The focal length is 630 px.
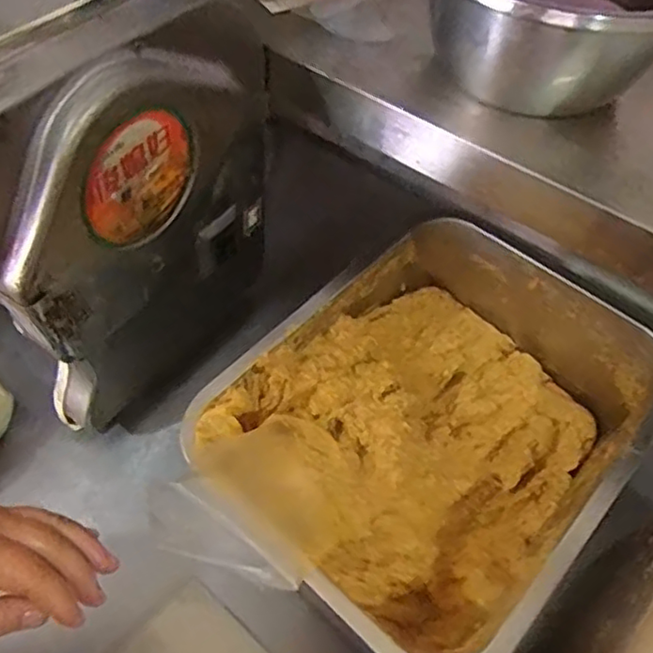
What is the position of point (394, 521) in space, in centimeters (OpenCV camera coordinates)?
(5.0, 15.0, 48.7)

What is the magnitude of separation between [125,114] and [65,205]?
66 mm

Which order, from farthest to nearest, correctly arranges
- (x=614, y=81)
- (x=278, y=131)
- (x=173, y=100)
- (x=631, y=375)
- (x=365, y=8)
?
(x=278, y=131)
(x=631, y=375)
(x=365, y=8)
(x=614, y=81)
(x=173, y=100)

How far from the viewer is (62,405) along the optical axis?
0.555 m

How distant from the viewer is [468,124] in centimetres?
50.4

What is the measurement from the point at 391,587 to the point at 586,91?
14.69 inches

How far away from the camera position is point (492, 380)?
23.88 inches

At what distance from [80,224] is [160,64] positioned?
0.366 feet

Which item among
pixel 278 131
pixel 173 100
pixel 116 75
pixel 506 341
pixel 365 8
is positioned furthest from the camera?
pixel 278 131

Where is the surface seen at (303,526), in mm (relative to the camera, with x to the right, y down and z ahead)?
(-16, 134, 422)

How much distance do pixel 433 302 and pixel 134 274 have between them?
314 millimetres

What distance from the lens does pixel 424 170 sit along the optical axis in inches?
18.88

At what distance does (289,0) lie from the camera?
1.711 ft

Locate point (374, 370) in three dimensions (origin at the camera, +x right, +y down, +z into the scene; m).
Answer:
(0.038, 0.037, 0.529)

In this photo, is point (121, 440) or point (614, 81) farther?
point (121, 440)

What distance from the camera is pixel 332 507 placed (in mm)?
438

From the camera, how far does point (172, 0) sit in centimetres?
39.1

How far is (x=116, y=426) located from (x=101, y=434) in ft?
0.069

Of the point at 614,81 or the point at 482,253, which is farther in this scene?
the point at 482,253

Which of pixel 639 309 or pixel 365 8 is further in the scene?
pixel 639 309

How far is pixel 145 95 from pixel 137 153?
3.8cm

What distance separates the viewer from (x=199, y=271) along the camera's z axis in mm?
573

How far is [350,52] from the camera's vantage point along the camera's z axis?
510 millimetres
